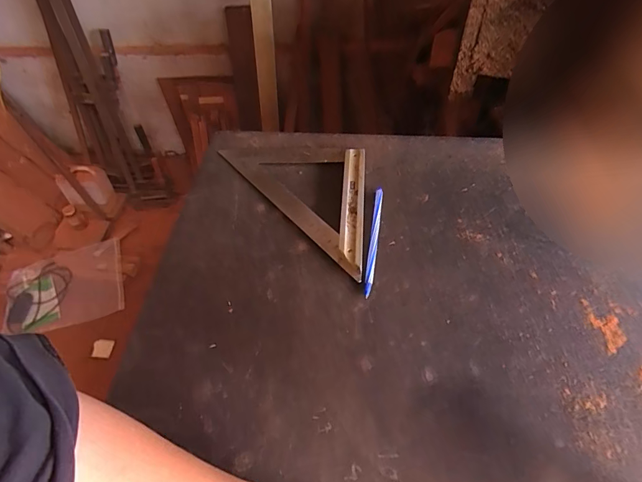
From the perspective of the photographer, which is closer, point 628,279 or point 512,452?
point 512,452

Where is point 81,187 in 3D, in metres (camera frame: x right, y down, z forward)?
(-0.834, -0.187, 1.337)

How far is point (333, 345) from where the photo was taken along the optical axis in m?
0.350

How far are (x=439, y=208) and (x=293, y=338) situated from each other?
0.220 metres

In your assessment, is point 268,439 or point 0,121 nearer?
point 268,439

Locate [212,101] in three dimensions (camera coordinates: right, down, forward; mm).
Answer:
(-356, -456, 1260)

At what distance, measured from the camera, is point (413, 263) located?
0.396 m

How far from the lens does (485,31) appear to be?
62.2 cm

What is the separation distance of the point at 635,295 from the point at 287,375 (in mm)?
334

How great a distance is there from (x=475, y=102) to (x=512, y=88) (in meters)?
0.064

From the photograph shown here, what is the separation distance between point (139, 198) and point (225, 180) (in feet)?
3.637

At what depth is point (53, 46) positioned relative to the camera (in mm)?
1175

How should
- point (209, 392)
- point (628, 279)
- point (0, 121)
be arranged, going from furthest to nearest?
point (0, 121)
point (628, 279)
point (209, 392)

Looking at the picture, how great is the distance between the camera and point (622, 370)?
325 millimetres

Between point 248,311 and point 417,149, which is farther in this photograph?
point 417,149

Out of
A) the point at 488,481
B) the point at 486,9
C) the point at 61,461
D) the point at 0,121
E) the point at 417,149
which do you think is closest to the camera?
the point at 61,461

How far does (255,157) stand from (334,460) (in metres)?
0.350

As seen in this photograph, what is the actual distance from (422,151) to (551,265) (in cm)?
20.2

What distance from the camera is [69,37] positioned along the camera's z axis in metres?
1.094

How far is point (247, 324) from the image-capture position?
36.7 cm

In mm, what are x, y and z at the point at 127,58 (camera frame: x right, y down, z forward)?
(-603, -570, 1201)

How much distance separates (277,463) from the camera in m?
0.301

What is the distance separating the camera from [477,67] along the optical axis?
0.664m
